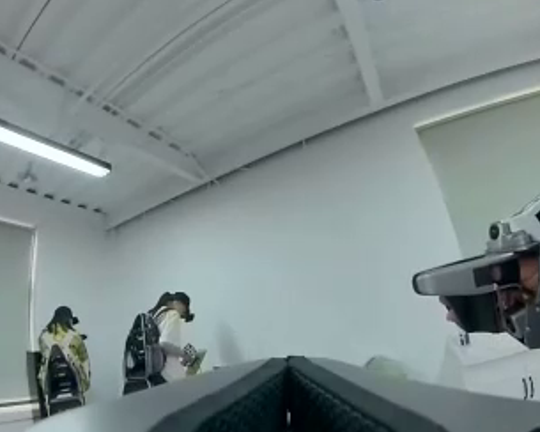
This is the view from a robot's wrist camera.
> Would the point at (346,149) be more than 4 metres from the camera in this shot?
no
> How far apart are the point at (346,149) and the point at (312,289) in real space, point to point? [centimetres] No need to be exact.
127 centimetres
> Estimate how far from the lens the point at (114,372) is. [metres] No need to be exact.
3.05 metres
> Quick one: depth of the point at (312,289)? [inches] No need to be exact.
84 inches
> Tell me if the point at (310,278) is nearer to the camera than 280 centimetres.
yes
